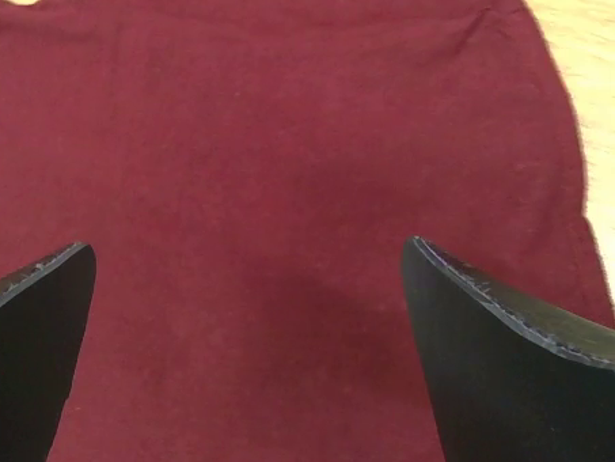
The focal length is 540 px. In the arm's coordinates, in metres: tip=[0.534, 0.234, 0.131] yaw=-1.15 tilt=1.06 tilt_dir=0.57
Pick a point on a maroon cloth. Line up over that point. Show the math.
Maroon cloth: at (284, 71)
Where the gripper would land: (310, 260)
Offset right in the picture ≈ -0.008 m
Offset up in the picture ≈ 0.087 m
Picture right, in the arm's axes = (cos(yaw), sin(yaw)) = (cos(-1.15), sin(-1.15)) = (0.408, -0.913)
Picture up, in the arm's axes = (-sin(yaw), cos(yaw)) = (0.913, 0.408)
Move = offset right × picture right + offset up × picture up = -0.008 × (0.408, -0.913) + 0.087 × (0.913, 0.408) = (0.076, 0.043) m
New position = tip + move = (0.534, 0.234) + (0.076, 0.043) = (0.610, 0.277) m
Distance to move = √(0.076² + 0.043²) = 0.087 m
Already lined up (within 0.02 m)? 0.087 ≥ 0.02, so no
